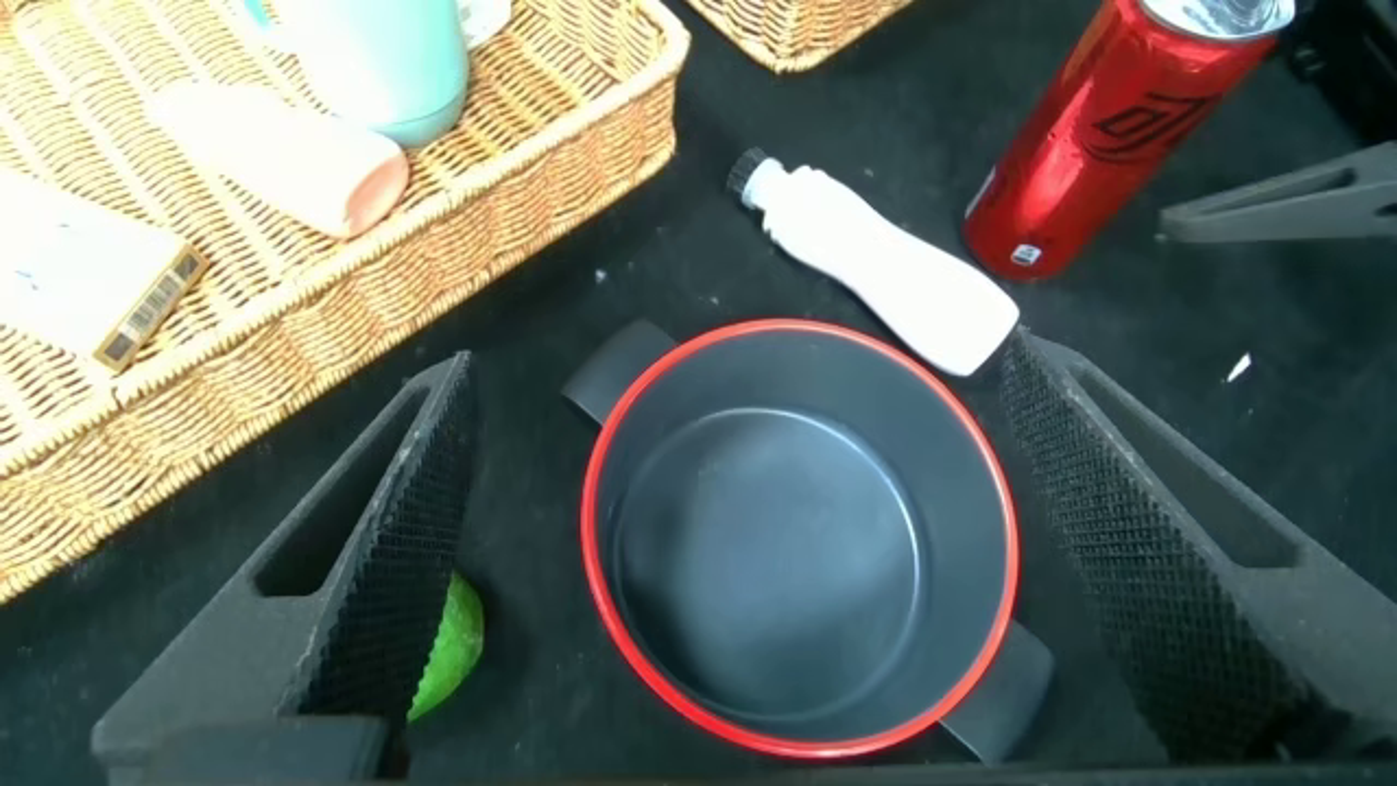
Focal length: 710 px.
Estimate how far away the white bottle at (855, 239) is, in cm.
33.5
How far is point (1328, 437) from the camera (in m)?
0.337
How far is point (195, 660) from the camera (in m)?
0.066
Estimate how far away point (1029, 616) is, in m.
0.292
